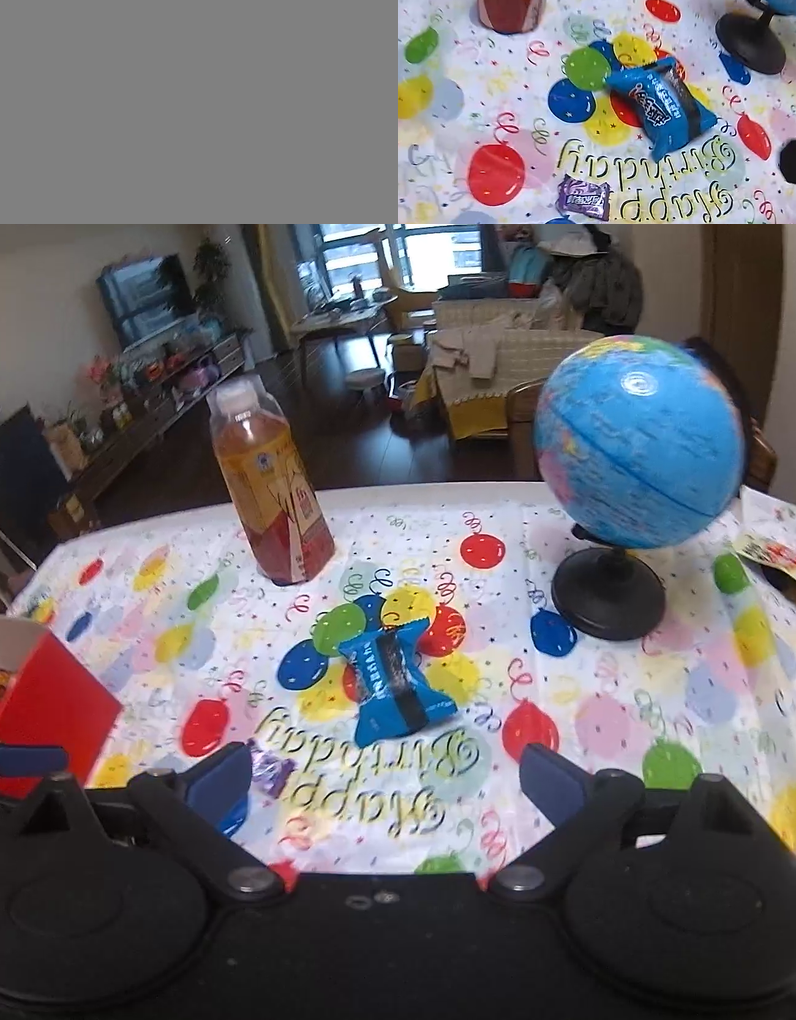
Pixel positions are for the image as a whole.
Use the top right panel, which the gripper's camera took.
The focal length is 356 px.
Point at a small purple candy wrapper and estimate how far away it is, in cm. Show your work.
Position in the image: (583, 199)
Edge pixels: (558, 192), (609, 203)
Span in pixels = sqrt((609 - 558)**2 + (203 - 192)**2) = 52 px
Physical span ~ 3.8 cm
Depth = focal length * physical span / span in pixels = 356 * 3.8 / 52 = 26.0 cm
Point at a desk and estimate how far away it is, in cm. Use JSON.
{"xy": [456, 135], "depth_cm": 27.5}
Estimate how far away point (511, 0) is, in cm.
30.3
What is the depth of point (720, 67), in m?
0.332
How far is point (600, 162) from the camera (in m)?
0.271
